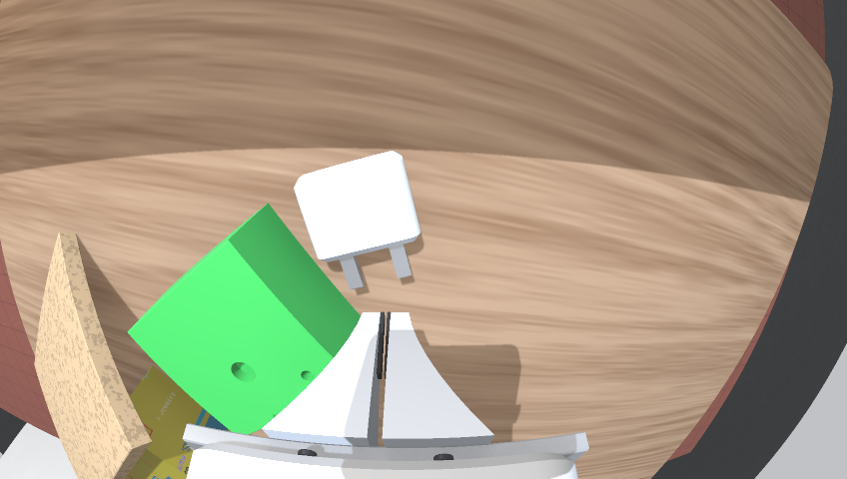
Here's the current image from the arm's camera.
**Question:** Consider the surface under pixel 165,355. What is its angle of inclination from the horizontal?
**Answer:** About 0°.

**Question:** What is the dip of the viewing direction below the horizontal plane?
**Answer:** About 68°.

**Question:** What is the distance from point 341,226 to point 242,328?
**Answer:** About 5.6 centimeters.

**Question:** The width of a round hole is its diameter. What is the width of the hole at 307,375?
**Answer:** About 0.5 centimeters.

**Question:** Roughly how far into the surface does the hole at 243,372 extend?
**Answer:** About 0.6 centimeters.

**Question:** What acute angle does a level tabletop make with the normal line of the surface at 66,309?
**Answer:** About 57°.

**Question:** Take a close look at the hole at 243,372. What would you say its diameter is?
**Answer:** About 1.1 centimeters.

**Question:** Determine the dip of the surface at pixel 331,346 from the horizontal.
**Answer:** About 89°.

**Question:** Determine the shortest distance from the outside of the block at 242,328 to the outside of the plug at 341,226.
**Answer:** About 0.7 centimeters.

